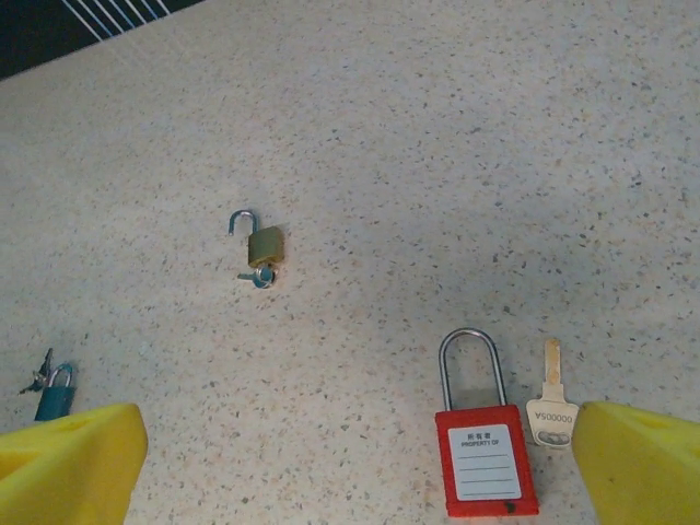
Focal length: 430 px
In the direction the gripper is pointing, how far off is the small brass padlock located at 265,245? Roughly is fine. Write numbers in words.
eight inches

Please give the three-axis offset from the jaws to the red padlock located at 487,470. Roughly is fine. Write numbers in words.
right: two inches, then down: four inches, then forward: two inches

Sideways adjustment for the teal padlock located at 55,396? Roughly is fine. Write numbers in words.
left: nine inches

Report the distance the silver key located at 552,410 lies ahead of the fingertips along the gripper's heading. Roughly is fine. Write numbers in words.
three inches

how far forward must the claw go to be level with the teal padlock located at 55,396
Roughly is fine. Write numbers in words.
seven inches

